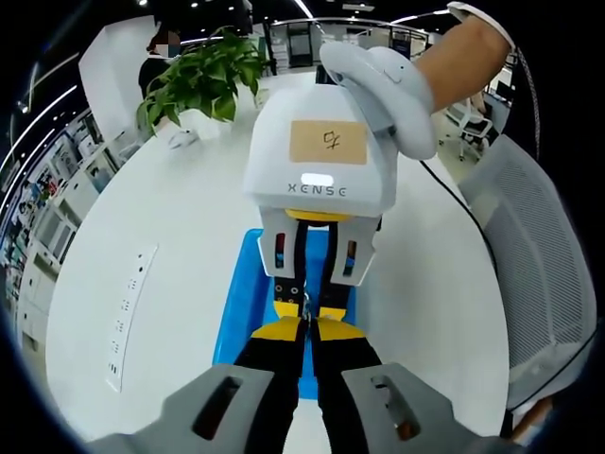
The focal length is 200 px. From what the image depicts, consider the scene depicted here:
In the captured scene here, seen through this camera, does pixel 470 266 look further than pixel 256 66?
No

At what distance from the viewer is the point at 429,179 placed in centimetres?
33.6

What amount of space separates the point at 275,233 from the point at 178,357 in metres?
0.217

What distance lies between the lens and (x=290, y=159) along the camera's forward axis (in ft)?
0.203

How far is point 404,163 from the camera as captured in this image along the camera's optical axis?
0.370 metres

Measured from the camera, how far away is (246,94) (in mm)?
890

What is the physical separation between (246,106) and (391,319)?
0.885 m

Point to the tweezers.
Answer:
[304,305]

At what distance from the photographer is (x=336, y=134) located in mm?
59

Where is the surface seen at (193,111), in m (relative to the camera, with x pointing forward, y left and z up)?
(0.436, 0.326, 0.337)

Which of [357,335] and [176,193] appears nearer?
[357,335]

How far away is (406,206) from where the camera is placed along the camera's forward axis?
0.296 metres

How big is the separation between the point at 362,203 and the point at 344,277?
0.298 ft

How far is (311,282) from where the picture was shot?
232 mm

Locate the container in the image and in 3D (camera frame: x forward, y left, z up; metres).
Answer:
(241, 303), at (0.192, 0.068, -0.079)

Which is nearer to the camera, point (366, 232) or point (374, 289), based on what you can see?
point (366, 232)

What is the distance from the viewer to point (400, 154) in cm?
38.9

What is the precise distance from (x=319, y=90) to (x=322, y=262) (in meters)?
0.207

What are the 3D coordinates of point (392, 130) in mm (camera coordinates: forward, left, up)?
(66, -34, 38)
